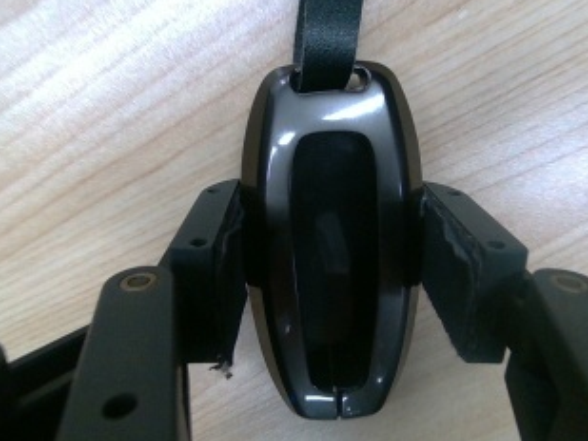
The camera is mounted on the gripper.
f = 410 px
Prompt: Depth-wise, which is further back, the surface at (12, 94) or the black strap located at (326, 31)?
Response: the surface at (12, 94)

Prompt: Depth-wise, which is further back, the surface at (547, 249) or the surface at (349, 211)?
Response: the surface at (547, 249)

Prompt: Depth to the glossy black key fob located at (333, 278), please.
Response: 9.4 centimeters

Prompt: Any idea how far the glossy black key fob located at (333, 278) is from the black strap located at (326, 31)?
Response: 5.2 centimeters

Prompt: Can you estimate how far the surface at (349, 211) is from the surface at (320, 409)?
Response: 5.5 centimeters

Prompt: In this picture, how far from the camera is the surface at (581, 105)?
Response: 10.4 centimeters

